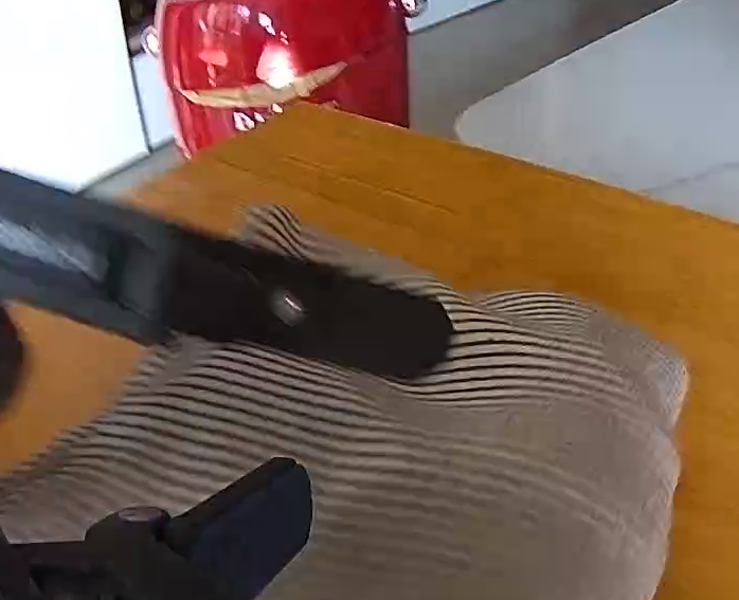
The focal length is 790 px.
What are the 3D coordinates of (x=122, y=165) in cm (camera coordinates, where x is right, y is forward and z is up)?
(-55.4, 166.6, 28.4)

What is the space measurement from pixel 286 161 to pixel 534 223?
15.7 cm

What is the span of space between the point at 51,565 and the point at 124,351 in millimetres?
249

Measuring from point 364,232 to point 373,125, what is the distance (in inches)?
4.81

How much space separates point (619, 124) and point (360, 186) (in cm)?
39.6

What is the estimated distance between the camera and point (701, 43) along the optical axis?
0.87 meters

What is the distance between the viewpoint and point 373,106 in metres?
0.73

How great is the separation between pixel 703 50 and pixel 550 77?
0.22 meters

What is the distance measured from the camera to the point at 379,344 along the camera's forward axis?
0.14m

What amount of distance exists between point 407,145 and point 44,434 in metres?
0.26

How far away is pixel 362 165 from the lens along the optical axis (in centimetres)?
43.3

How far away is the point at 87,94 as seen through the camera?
5.059 ft

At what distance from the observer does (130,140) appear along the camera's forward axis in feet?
5.42

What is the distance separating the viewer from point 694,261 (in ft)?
1.07

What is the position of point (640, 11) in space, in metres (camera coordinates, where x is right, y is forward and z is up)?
(0.811, 2.237, 0.908)

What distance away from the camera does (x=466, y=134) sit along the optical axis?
0.72 m

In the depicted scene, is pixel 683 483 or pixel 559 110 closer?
pixel 683 483

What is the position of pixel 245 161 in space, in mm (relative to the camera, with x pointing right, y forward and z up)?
(-74, 453, 79)

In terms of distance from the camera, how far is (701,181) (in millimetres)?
607
